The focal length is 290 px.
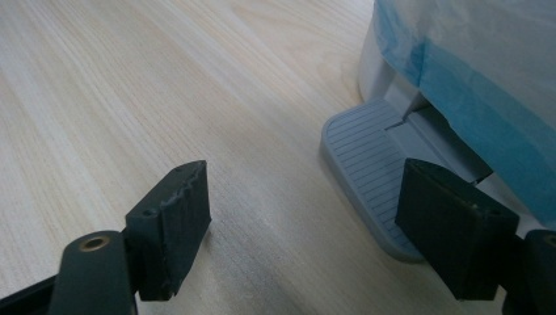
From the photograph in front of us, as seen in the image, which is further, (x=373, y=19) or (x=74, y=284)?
(x=373, y=19)

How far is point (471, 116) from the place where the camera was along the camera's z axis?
88 mm

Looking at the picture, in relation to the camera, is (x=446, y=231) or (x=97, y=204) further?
(x=97, y=204)

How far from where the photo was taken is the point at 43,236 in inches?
4.00

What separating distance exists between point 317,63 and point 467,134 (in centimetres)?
9.8

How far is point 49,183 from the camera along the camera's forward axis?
11.3 centimetres

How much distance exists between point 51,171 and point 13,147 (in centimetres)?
2.2

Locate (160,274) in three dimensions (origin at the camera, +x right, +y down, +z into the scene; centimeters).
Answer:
(-2.5, 2.5, 6.1)

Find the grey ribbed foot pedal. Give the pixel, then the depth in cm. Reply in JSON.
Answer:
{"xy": [367, 160], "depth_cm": 11.7}

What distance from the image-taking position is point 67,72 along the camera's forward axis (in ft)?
0.48

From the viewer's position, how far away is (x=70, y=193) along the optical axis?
0.366 ft

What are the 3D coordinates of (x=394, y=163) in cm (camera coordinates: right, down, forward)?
(4.8, 0.3, 11.7)

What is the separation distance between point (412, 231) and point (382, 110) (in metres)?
0.06

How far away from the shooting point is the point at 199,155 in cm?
12.6

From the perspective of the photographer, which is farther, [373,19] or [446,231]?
[373,19]

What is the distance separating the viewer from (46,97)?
0.14 m

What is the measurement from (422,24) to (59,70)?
16.9 centimetres

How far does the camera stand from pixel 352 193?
115mm
